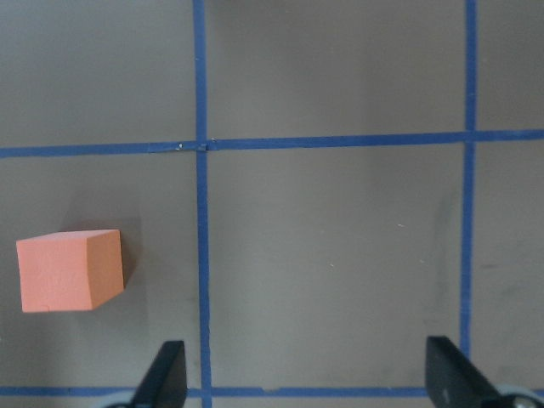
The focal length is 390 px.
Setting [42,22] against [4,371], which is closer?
[42,22]

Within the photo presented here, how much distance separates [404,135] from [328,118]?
6.9cm

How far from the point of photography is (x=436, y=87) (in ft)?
1.146

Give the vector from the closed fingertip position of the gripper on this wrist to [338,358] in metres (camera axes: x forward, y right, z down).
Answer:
(0.211, 0.050, 0.086)

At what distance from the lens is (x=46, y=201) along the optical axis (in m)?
0.378

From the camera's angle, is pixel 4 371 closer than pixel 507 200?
No

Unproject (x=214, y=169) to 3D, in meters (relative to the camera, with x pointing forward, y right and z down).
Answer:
(0.366, -0.054, -0.033)

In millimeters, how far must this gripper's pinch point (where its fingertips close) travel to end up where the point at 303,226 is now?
209

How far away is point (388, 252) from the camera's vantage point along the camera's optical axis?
1.187 ft

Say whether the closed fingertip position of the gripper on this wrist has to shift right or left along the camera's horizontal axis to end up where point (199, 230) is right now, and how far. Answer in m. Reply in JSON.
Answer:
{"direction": "left", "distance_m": 0.081}

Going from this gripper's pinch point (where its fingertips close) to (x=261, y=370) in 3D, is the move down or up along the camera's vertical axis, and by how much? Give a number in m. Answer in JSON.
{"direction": "down", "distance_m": 0.100}

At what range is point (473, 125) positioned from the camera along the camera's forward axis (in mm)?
350

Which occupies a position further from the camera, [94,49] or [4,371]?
[4,371]

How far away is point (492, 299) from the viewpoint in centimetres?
35.9

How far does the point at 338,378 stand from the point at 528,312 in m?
0.184

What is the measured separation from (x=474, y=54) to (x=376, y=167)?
0.129m

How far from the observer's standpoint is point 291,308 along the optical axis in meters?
0.371

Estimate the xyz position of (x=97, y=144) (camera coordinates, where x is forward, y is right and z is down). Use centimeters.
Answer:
(37.1, -16.5, -5.8)

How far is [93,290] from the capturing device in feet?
1.063

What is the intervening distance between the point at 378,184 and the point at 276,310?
0.495ft

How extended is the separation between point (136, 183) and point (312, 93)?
18.3 centimetres

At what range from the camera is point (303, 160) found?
361mm

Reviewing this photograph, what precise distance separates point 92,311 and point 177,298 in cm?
8.6

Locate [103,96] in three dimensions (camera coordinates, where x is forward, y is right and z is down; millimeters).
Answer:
(368, -158, -102)

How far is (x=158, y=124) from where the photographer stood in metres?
0.367
